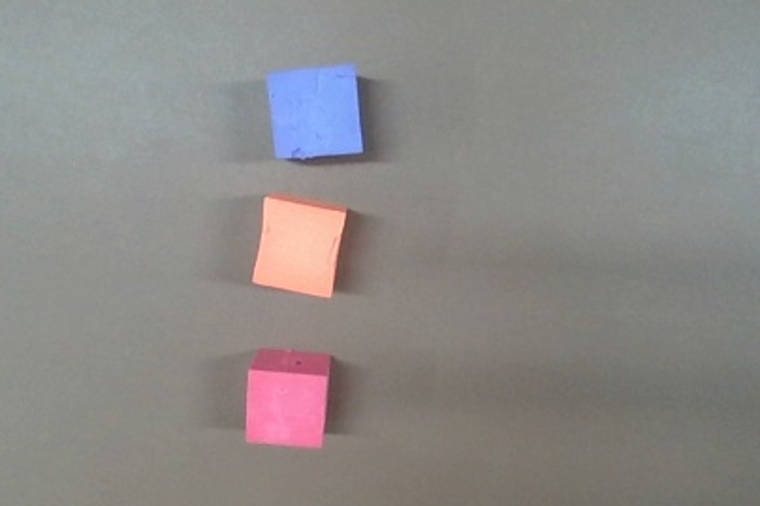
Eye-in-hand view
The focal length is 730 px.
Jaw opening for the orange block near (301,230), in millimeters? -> 55 mm
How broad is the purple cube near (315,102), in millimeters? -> 60 mm
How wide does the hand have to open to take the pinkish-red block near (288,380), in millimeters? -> 60 mm
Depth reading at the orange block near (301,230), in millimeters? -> 531 mm
